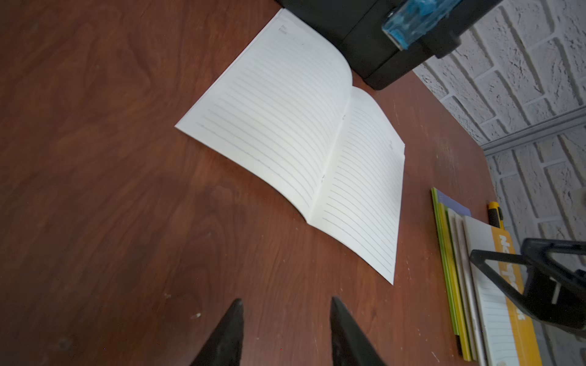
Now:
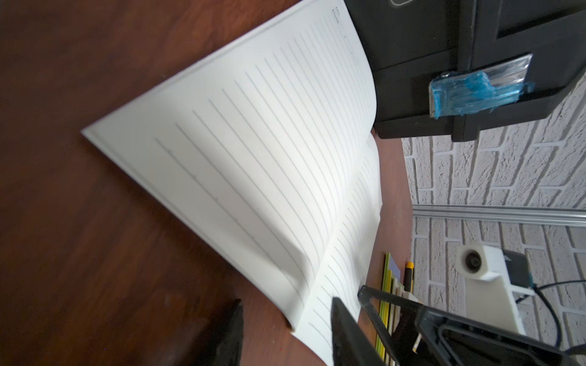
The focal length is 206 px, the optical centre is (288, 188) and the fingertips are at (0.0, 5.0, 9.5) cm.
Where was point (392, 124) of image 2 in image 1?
[379, 73]
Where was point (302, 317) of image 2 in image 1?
[315, 213]
